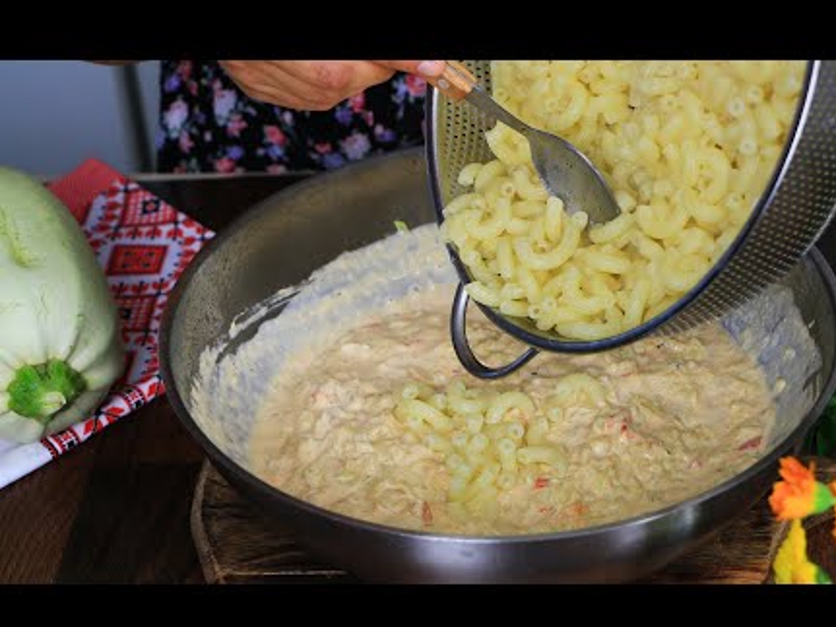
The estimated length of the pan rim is twenty-seven centimetres.
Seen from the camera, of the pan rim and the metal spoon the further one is the metal spoon.
